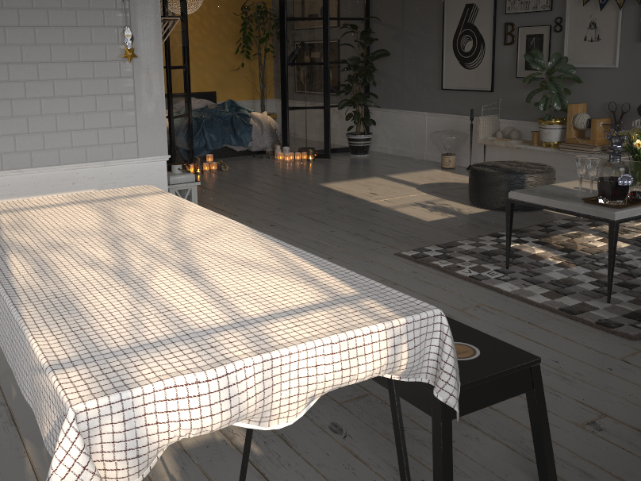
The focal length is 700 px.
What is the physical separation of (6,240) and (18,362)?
0.71 meters

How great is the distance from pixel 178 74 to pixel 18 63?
11.0ft

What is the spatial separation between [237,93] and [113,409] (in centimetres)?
1066

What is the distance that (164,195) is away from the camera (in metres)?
2.84

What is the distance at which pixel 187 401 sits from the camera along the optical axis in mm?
1251

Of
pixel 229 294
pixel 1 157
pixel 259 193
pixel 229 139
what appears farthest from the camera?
pixel 229 139

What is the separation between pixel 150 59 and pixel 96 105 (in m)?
0.53

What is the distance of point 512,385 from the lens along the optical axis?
2.07m

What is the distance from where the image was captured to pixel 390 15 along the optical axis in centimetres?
901

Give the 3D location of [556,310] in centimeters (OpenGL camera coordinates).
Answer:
(122, -36, -372)

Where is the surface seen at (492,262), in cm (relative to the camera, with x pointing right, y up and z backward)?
(108, -13, -451)

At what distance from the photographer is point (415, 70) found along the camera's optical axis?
878 centimetres

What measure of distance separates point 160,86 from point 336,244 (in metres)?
1.77

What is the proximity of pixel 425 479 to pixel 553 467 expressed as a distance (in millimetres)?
397

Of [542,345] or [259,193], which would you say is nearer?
[542,345]

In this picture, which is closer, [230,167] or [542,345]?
[542,345]

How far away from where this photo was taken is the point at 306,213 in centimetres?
601

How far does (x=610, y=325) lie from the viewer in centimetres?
351

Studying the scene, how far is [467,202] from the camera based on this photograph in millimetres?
6393

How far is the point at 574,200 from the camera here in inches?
157

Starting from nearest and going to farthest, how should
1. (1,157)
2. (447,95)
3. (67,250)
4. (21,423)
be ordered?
(67,250) < (21,423) < (1,157) < (447,95)

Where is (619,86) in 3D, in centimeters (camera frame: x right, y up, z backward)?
(276, 142, -650)

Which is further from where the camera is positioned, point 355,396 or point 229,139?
point 229,139
